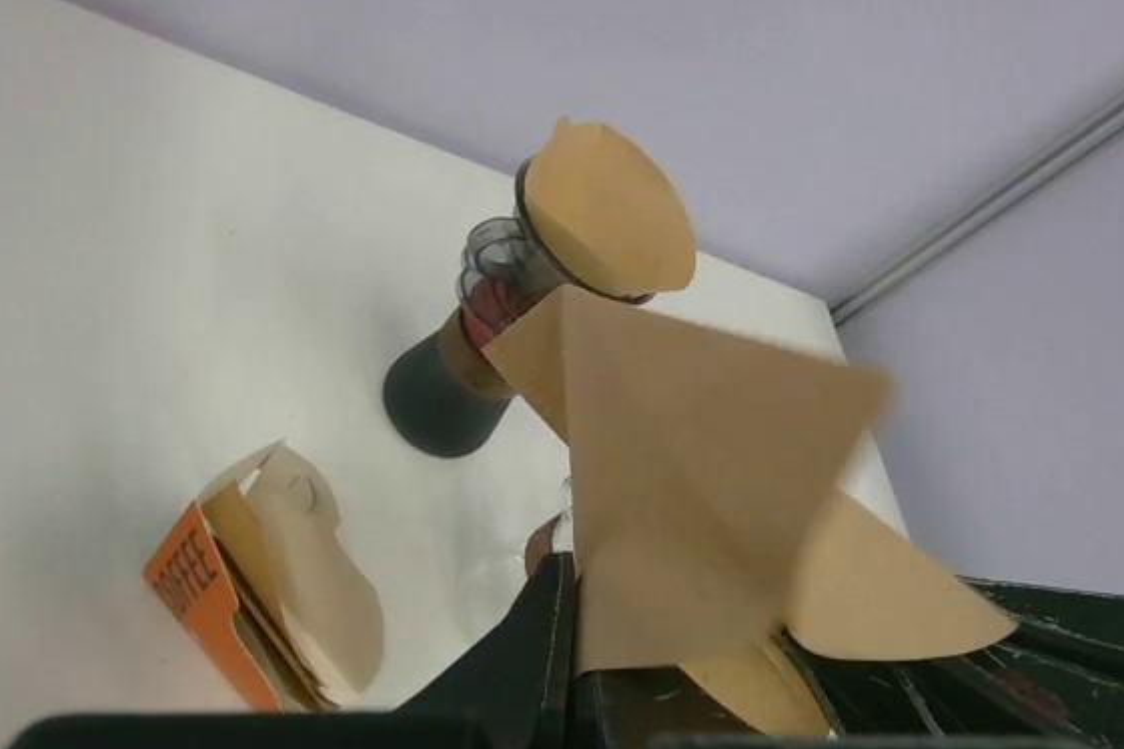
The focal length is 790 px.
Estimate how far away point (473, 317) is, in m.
0.477
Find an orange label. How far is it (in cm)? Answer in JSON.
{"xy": [185, 569], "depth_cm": 37.3}
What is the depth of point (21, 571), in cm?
39.8
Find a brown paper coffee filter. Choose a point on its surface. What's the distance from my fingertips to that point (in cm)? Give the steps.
Where the fingertips would meet: at (572, 580), depth ≈ 14.9 cm
Brown paper coffee filter: at (608, 213), depth ≈ 43.2 cm
Forward = object depth - fingertip depth = 43.2 - 14.9 = 28.3 cm
Right of the fingertips ≈ 2.2 cm
Down from the fingertips ≈ -16.7 cm
Total distance = sqrt(forward^2 + right^2 + down^2) = sqrt(28.3^2 + 2.2^2 + (-16.7)^2) = 32.9 cm
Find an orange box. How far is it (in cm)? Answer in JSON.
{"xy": [251, 567], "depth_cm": 37.8}
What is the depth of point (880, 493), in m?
0.950
